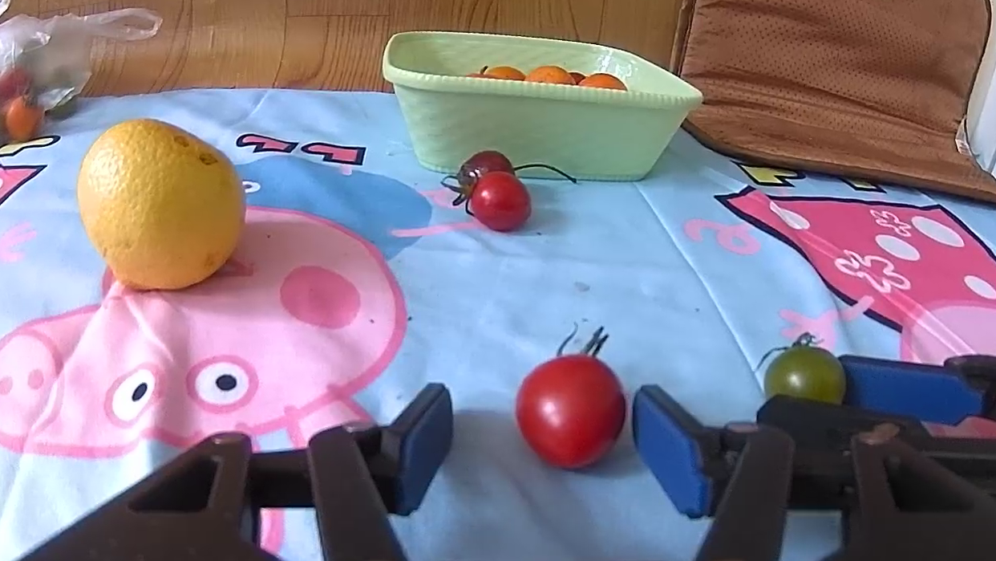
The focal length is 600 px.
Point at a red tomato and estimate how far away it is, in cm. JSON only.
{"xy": [569, 405], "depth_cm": 14.3}
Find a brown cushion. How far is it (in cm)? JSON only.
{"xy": [832, 40], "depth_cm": 49.5}
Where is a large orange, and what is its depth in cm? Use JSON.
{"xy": [159, 199], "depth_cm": 16.1}
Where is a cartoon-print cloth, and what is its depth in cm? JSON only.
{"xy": [48, 384], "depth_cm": 13.8}
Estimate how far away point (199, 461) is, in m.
0.08
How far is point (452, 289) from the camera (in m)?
0.22
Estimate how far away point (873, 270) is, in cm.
27.6
